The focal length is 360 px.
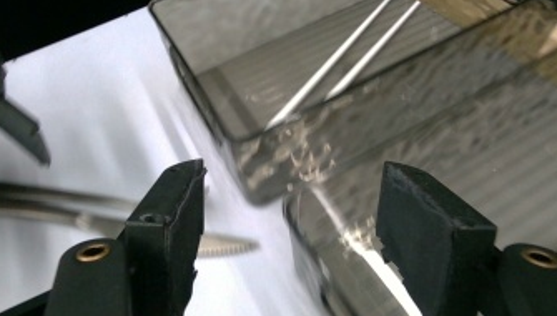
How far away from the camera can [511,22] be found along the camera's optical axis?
0.756 ft

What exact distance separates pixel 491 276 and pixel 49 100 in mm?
373

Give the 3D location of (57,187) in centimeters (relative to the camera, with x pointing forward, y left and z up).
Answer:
(27.0, 17.2, -2.3)

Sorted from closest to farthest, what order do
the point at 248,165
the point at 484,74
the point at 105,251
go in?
the point at 105,251 → the point at 248,165 → the point at 484,74

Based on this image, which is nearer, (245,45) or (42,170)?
(42,170)

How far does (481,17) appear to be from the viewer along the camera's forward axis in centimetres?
32.1

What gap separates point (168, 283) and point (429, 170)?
0.218 meters

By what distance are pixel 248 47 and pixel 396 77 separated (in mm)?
169

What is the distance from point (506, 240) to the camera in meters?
0.217

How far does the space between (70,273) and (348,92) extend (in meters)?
0.162

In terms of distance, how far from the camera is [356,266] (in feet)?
0.708

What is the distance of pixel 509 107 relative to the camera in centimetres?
26.9

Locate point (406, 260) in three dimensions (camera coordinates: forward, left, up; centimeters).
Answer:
(8.8, -3.0, -2.4)

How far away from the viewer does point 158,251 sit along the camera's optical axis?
0.220 feet

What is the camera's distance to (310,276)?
0.583 feet

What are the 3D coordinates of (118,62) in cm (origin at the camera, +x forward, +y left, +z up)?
(35.0, 15.9, 9.5)

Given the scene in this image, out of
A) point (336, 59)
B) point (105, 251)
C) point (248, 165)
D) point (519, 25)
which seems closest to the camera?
point (105, 251)

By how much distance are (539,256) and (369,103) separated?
15.2 centimetres

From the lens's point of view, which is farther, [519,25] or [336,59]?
[336,59]

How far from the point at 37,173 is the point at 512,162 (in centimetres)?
35.0

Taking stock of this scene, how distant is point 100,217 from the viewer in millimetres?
249

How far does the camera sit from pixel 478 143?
0.836 ft
